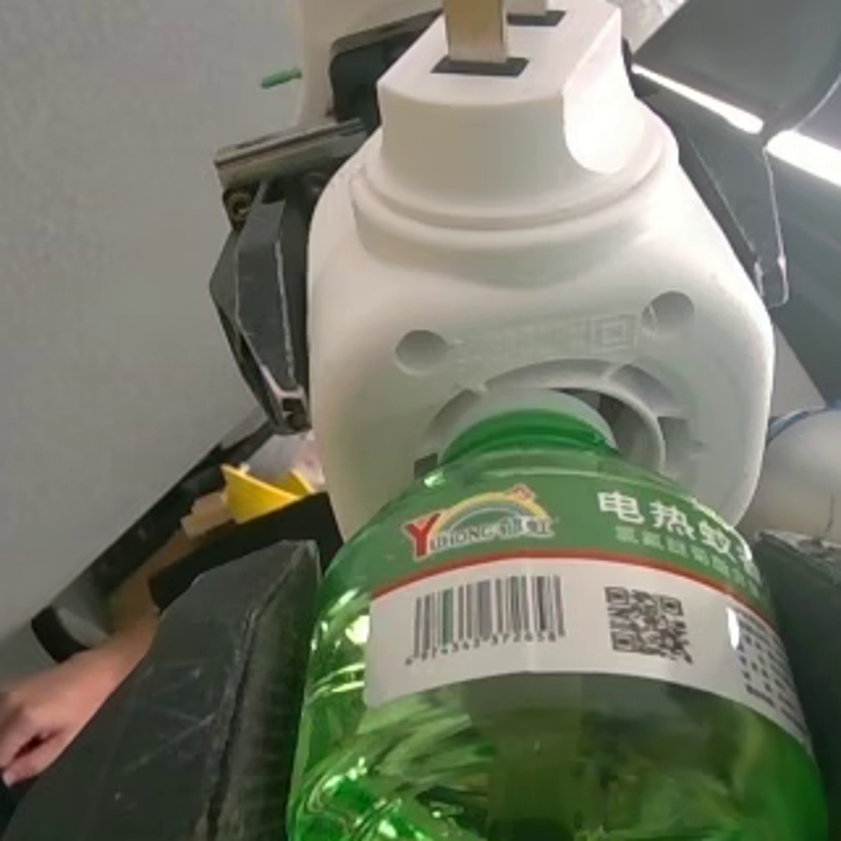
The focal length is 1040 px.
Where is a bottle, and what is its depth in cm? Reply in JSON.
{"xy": [559, 782], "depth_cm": 7.3}
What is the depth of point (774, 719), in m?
0.073
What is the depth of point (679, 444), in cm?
11.9
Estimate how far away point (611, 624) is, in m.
0.071
